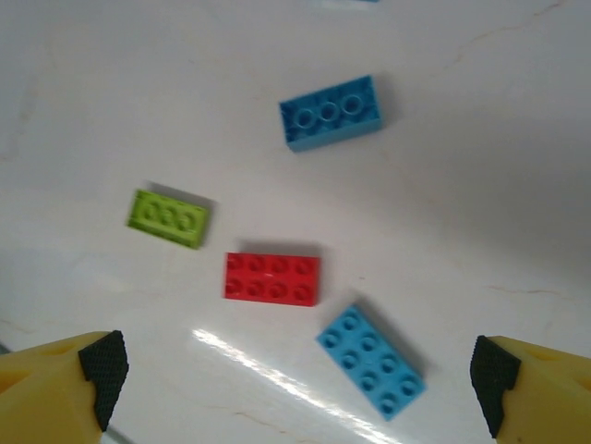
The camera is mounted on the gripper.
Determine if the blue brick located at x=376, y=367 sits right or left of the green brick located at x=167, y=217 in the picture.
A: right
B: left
A: right
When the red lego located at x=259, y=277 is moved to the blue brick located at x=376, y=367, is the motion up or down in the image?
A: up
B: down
B: down
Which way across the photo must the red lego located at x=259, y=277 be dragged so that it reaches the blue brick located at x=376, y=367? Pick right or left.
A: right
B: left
A: right
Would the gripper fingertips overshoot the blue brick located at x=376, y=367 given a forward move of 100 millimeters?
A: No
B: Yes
B: Yes
